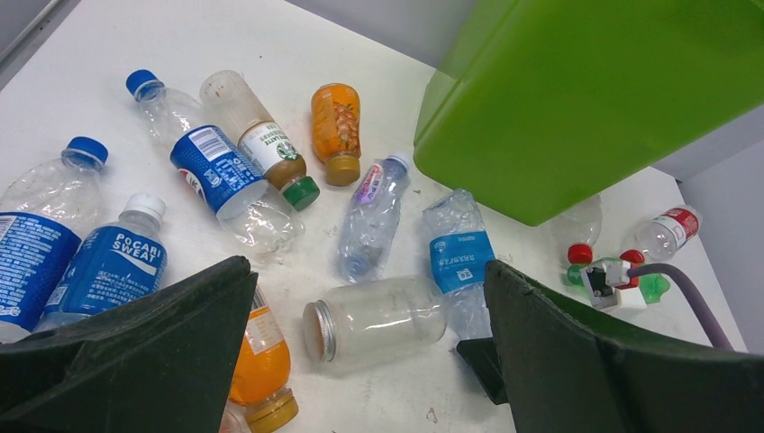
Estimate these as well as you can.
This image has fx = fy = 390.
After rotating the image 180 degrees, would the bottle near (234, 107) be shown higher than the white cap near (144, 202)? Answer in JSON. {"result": "no"}
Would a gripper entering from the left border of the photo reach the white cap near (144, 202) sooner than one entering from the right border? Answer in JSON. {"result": "yes"}
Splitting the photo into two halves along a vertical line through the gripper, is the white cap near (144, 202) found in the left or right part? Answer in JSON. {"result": "left"}
